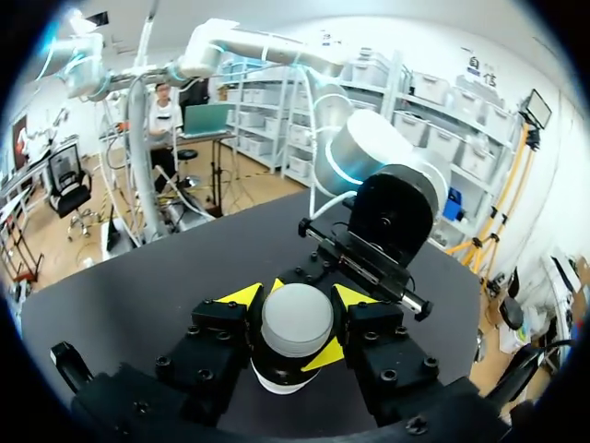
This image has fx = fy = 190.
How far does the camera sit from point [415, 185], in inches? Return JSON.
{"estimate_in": 4}

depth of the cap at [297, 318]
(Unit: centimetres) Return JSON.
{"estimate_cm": 8}

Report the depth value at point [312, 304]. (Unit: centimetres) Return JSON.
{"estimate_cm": 9}

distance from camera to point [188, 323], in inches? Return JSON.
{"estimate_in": 9}

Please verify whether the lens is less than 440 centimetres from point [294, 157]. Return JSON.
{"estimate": true}

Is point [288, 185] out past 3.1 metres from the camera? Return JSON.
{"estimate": false}

